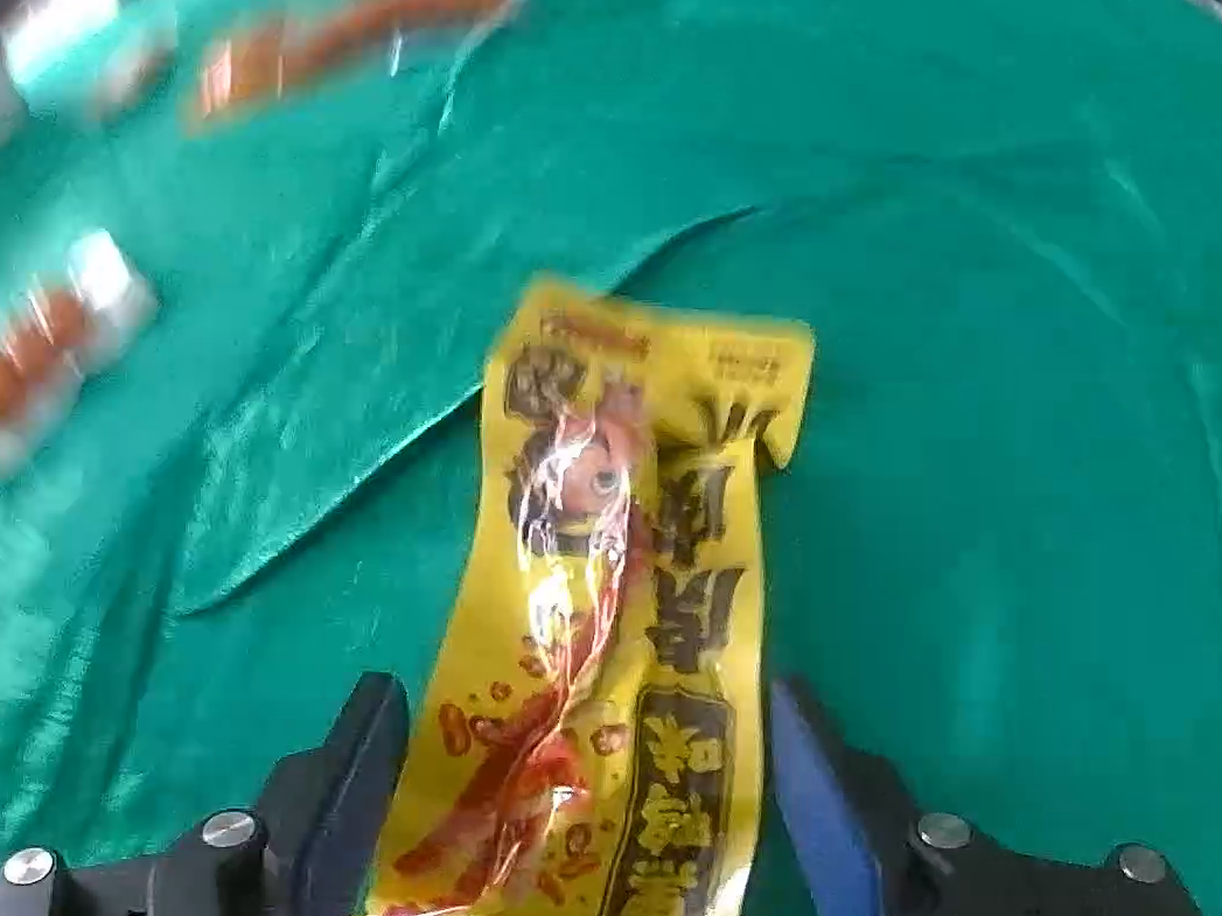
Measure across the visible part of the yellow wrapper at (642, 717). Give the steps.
True size: about 5.3 cm
Opposite edges: (438, 661), (762, 750)
Size in pixels = sqrt((762 - 438)^2 + (750 - 661)^2) = 336 px
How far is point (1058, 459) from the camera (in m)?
0.12
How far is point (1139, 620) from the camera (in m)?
0.11
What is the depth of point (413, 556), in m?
0.13
